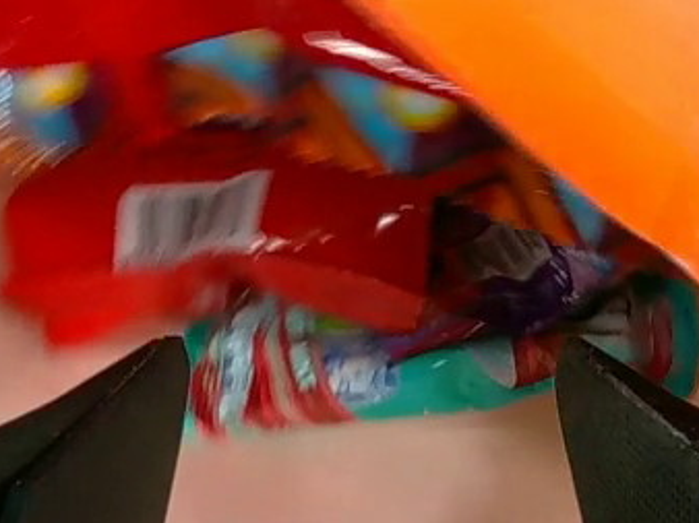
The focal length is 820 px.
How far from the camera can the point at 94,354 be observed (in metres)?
0.236

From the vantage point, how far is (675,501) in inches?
3.53

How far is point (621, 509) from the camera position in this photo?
10.9 centimetres

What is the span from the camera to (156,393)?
130mm

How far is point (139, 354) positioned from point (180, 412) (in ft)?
0.059

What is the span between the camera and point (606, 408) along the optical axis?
11.5 centimetres

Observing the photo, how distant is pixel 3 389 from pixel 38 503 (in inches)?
6.46

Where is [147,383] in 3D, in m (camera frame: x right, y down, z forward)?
(-0.031, 0.019, 0.126)

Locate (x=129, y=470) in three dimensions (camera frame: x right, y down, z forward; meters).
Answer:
(-0.031, 0.029, 0.116)

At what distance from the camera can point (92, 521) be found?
0.335 ft

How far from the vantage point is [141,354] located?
13.5 centimetres

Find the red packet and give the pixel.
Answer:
(193, 220)

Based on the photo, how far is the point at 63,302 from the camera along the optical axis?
0.219 meters
